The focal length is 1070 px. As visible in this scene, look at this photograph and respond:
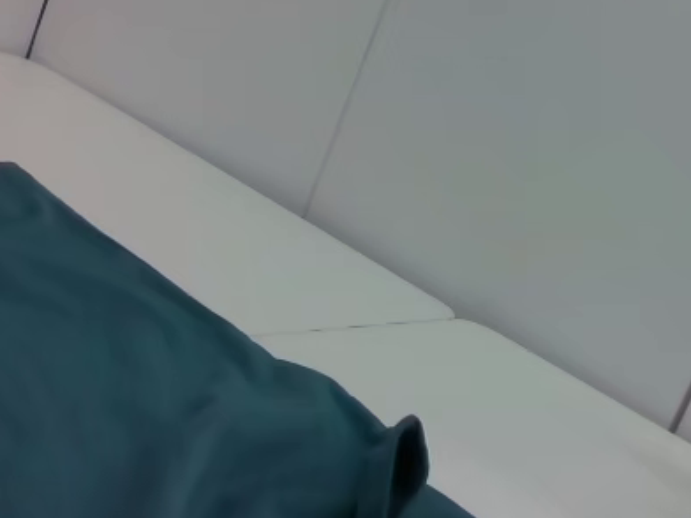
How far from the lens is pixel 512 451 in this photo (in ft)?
2.062

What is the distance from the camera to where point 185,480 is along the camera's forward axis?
405 mm

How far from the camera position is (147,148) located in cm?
98.2

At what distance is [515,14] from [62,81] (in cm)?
48.7

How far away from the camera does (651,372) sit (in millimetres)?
807

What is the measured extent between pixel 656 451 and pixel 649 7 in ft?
1.088

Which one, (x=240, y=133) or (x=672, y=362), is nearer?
(x=672, y=362)

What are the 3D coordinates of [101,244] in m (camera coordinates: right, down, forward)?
(-0.147, -0.009, 0.661)

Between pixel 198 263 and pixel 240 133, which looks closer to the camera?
pixel 198 263

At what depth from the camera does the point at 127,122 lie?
1.048 meters

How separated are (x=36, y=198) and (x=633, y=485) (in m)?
0.410

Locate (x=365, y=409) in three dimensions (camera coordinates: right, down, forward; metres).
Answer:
(0.011, 0.080, 0.571)

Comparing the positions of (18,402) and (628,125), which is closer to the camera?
(18,402)

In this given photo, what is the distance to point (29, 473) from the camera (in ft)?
1.330

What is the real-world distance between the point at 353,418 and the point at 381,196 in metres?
0.410

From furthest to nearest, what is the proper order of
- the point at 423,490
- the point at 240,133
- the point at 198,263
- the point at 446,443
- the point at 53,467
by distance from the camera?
the point at 240,133
the point at 198,263
the point at 446,443
the point at 423,490
the point at 53,467

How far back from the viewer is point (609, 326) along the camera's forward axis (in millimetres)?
824

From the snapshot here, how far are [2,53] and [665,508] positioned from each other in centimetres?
80.6

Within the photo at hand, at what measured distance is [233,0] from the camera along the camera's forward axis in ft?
3.357

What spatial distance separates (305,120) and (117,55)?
0.238 m

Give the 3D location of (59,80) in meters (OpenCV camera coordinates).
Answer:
(-0.289, -0.182, 1.105)

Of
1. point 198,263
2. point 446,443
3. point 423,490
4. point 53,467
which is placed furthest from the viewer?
point 198,263

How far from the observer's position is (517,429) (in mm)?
669
